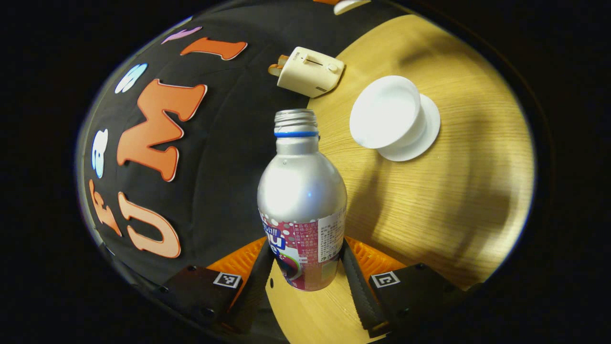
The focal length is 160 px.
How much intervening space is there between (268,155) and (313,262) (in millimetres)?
430

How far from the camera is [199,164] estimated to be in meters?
0.39

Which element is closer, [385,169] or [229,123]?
[385,169]

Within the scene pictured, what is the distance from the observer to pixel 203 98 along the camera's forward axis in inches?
13.93

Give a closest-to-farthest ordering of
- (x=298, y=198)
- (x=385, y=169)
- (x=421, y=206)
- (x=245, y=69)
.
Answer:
(x=298, y=198)
(x=421, y=206)
(x=385, y=169)
(x=245, y=69)

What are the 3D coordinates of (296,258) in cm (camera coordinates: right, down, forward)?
(-0.7, 6.9, 9.5)

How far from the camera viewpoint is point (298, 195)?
0.08m

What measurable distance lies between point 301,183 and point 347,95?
1.044 feet

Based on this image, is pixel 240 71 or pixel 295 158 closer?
pixel 295 158

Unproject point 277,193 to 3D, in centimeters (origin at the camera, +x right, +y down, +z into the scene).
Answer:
(-1.6, 1.2, 8.5)

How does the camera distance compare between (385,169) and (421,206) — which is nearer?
(421,206)

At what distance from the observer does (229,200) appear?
0.44 m

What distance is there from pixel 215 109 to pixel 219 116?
0.116 ft

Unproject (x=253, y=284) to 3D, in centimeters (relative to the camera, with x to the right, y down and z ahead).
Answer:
(-3.1, 7.4, 6.4)

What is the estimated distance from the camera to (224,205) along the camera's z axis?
43.1 cm

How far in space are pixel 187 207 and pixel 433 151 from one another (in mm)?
592

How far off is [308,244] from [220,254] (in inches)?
21.47

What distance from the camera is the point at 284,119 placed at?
3.29 inches

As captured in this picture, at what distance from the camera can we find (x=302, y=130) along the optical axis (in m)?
0.08

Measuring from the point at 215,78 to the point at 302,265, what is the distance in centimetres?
61.9

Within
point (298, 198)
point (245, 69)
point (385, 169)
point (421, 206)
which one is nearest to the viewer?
point (298, 198)

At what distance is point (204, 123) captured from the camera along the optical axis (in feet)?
1.24

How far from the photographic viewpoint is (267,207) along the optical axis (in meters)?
0.09
